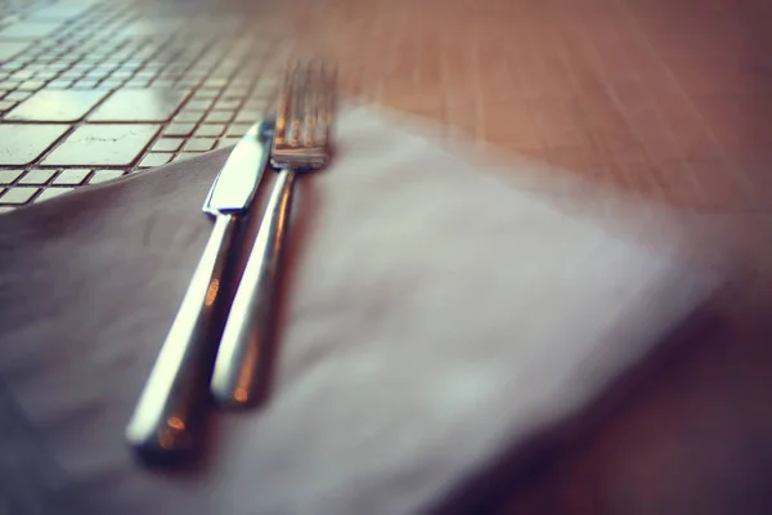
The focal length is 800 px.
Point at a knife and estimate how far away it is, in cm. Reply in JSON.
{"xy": [198, 316], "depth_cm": 29.8}
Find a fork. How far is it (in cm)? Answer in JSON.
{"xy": [268, 245], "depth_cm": 33.5}
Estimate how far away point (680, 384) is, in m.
0.28
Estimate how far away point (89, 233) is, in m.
0.34
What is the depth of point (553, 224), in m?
0.34
